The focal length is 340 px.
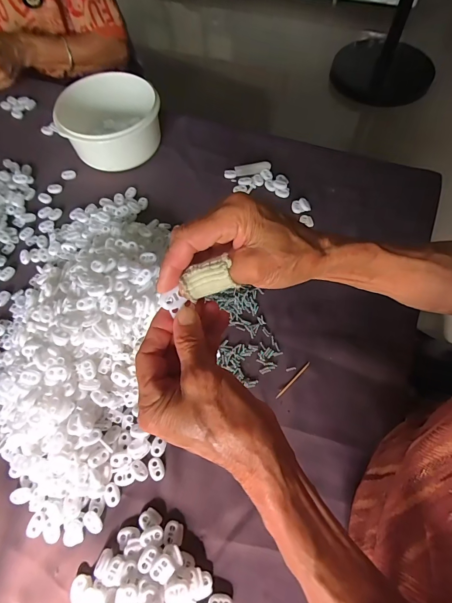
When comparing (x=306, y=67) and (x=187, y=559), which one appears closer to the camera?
(x=187, y=559)

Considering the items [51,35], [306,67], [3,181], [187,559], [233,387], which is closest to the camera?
[233,387]

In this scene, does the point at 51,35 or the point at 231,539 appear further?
the point at 51,35

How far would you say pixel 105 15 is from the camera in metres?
0.647

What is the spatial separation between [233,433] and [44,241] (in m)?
0.436

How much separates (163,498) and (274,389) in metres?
0.165

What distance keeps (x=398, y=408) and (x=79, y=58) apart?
32.82 inches

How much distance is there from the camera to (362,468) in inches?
14.17

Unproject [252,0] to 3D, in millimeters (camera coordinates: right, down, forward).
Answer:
(131, -1473, 1660)

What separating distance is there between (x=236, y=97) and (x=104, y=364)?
2.083 m

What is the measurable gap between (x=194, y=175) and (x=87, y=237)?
0.202m

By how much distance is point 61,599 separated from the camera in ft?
1.040

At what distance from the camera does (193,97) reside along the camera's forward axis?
1.980 metres

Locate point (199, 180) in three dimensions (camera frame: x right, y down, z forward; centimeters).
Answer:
(-4.3, -19.9, 55.8)

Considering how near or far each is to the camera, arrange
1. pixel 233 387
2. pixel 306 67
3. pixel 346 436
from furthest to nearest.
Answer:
pixel 306 67
pixel 346 436
pixel 233 387

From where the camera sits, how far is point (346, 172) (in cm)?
54.2

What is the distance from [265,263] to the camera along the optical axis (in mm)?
216

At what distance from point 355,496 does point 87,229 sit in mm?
471

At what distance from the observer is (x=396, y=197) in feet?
1.710

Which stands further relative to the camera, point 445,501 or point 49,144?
point 49,144

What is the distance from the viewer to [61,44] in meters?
0.639

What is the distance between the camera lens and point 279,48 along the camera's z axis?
1.779 meters

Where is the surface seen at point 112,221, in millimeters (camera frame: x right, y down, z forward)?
(-165, -116, 495)
